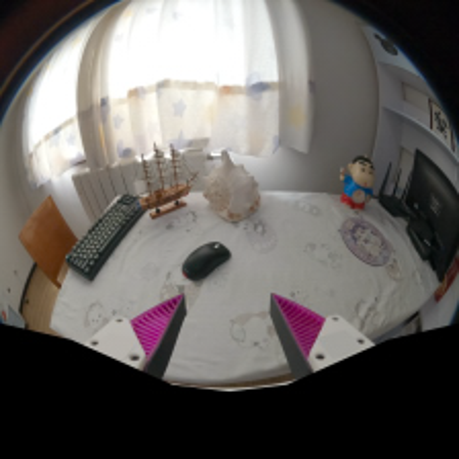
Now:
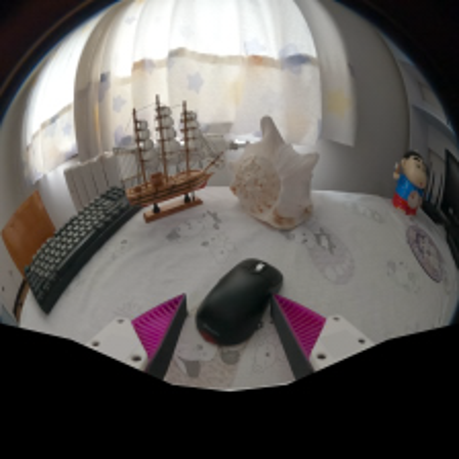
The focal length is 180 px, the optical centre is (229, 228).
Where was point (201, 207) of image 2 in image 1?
[186, 208]
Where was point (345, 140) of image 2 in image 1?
[301, 148]
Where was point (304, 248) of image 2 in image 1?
[243, 232]
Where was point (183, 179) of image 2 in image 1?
[174, 191]
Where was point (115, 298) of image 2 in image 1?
[140, 262]
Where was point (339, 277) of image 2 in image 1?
[262, 249]
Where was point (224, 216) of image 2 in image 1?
[199, 213]
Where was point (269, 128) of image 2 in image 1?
[225, 158]
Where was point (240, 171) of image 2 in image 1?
[209, 185]
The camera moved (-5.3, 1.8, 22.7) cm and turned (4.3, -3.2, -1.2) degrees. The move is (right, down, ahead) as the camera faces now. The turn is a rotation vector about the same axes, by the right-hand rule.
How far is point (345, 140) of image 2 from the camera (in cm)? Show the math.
Same point in image 1: (301, 148)
Lens distortion: too large to triangulate
Depth by eye ≈ 49.3 cm
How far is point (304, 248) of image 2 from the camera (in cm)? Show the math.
Same point in image 1: (243, 232)
Lens distortion: too large to triangulate
Depth by eye ≈ 27.6 cm
